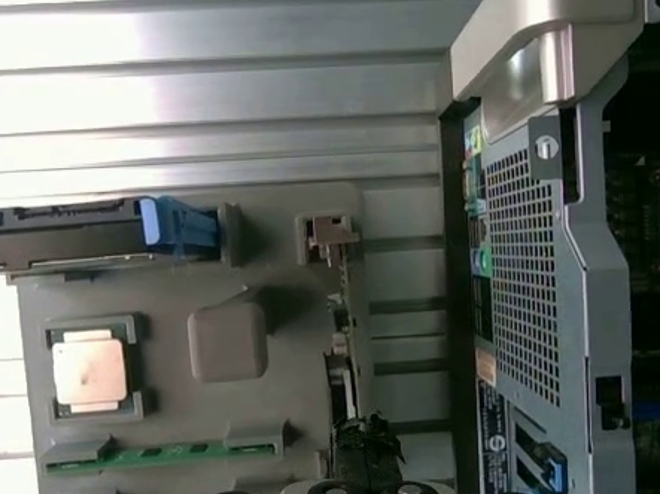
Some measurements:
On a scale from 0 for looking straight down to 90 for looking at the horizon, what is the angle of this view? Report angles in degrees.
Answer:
About 1 deg
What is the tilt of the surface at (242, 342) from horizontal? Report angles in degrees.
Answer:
About 4 deg
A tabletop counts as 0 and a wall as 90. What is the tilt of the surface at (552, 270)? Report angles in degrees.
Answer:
About 89 deg
